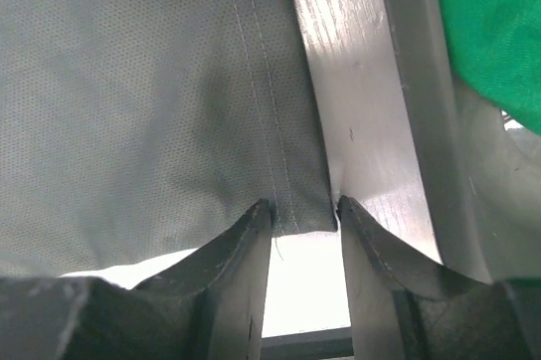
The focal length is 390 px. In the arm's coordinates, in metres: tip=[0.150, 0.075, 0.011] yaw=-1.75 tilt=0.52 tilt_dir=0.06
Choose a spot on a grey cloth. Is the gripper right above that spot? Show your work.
Grey cloth: pixel (153, 106)
Going straight down, the gripper lands at: (304, 205)
Offset right in the image ≈ -0.054 m
Offset up in the image ≈ 0.039 m
Image right, in the arm's axes = (cos(yaw), sin(yaw)) = (cos(-1.75), sin(-1.75)) = (-0.178, -0.984)
Image up, in the arm's axes = (-sin(yaw), cos(yaw)) = (0.984, -0.178)
Move = offset right * image right + offset up * image up = -0.054 * (-0.178, -0.984) + 0.039 * (0.984, -0.178) = (0.048, 0.046) m
New position = tip + move = (0.150, 0.075) + (0.048, 0.046) = (0.198, 0.121) m
Distance to move = sqrt(0.048^2 + 0.046^2) = 0.066 m
Lined up (within 0.02 m)? 0.066 >= 0.02, so no
